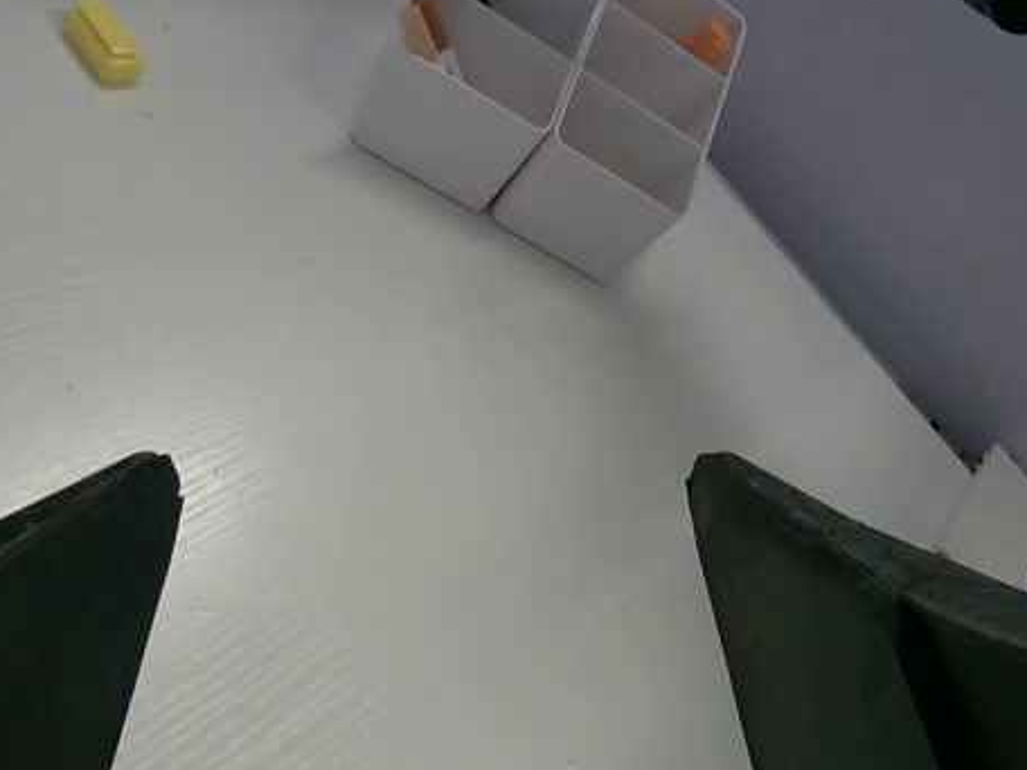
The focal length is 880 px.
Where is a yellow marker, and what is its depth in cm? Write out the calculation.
Location: (95, 34)
Opposite edges: (76, 6), (132, 84)
Size in the image = sqrt((132 - 76)**2 + (84 - 6)**2) = 96 px
True size ~ 4.5 cm
Depth = focal length * true size / size in the image = 880 * 4.5 / 96 = 41.2 cm
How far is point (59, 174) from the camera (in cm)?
38.3
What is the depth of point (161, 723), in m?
0.283
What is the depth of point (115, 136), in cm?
41.1
